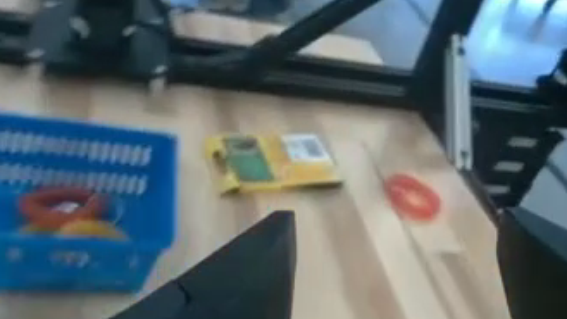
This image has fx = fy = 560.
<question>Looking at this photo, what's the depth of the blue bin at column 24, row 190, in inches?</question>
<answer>16.5 inches</answer>
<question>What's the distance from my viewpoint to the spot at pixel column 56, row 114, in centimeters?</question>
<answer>50.2 centimeters</answer>
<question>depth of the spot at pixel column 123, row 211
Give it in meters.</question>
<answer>0.426 meters</answer>
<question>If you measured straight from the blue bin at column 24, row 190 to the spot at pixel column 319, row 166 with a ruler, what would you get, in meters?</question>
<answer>0.238 meters</answer>
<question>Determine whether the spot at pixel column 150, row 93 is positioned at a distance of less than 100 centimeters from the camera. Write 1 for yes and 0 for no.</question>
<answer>1</answer>
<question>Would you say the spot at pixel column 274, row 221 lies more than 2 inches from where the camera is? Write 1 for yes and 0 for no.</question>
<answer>1</answer>
